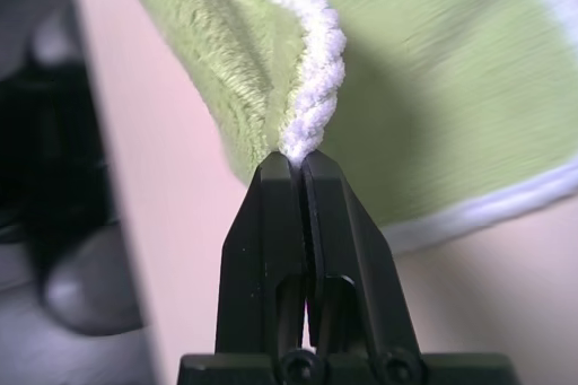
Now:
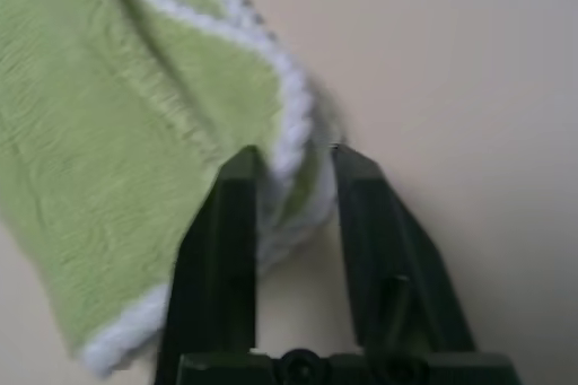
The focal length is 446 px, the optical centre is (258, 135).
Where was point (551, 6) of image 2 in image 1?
out of view
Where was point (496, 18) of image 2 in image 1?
out of view
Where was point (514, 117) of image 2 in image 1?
out of view
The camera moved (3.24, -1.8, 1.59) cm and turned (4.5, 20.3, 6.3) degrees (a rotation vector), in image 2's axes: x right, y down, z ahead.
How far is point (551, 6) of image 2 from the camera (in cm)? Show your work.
Same point in image 1: out of view, so can't triangulate
Estimated depth: about 17.2 cm
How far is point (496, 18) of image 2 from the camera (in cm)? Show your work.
Same point in image 1: out of view, so can't triangulate
Estimated depth: about 17.5 cm
